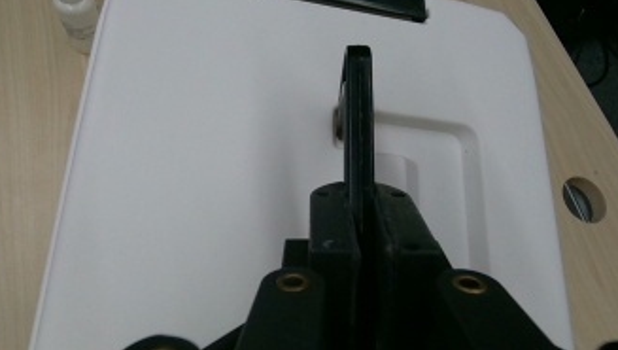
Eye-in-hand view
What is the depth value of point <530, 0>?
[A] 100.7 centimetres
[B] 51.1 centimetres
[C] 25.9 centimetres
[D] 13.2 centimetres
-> B
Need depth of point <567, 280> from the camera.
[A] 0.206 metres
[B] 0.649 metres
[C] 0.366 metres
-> C
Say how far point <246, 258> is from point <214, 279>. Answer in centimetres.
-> 1.0 centimetres.
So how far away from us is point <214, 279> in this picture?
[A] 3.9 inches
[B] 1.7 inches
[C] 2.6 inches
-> A
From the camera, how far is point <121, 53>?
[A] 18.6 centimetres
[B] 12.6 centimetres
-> B
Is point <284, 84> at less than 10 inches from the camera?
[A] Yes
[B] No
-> A
